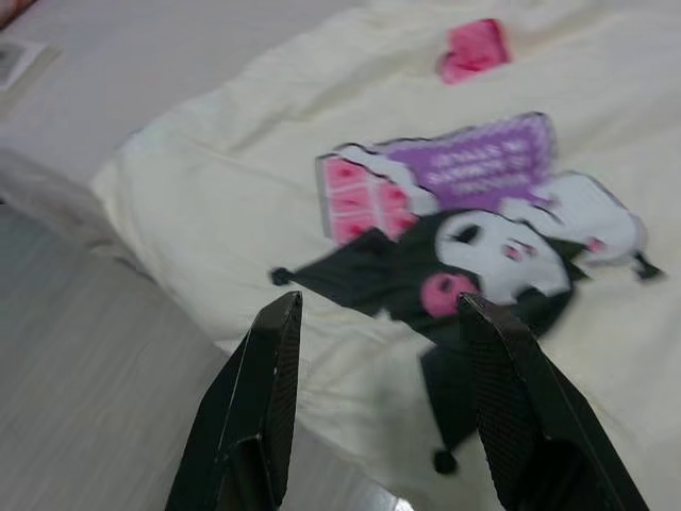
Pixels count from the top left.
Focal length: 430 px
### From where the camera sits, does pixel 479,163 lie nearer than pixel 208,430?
No

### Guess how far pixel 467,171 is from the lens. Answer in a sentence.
Along the camera's viewing axis, pixel 467,171 is 13.6 inches out.

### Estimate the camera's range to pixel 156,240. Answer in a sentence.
The camera is separated from pixel 156,240 by 13.6 inches.

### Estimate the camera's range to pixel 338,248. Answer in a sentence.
Looking through the camera, pixel 338,248 is about 13.3 inches away.

